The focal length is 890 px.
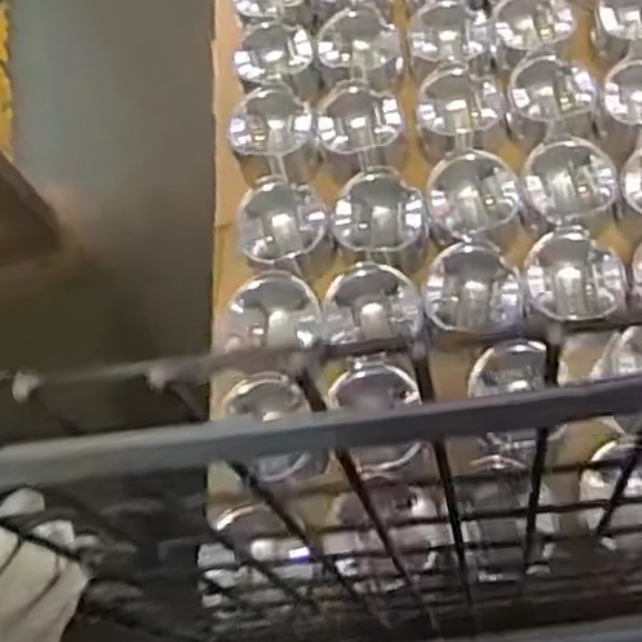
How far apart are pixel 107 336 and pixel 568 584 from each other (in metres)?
0.860

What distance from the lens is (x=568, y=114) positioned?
108.8 cm

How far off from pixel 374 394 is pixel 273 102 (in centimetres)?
41.7

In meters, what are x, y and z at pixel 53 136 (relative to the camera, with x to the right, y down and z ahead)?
(-0.569, -0.401, 1.925)

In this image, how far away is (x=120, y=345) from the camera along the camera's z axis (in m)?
1.431

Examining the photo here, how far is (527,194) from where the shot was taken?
1018mm

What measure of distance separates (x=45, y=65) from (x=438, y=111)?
3.634ft

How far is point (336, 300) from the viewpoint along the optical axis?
1029mm

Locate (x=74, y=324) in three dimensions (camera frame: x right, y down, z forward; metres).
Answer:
(-0.364, -0.002, 1.386)

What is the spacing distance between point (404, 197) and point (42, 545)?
658 millimetres

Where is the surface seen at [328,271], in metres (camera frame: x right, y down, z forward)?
(0.011, -0.062, 1.084)

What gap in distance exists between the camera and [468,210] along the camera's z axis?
1.075m

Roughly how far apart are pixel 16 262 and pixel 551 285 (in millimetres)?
872

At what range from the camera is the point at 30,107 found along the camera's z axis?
6.167ft

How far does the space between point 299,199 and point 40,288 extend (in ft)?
1.700

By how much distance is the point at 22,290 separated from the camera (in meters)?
1.385

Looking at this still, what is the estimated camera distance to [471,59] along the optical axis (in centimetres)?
113.3

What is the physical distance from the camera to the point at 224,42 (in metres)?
1.289
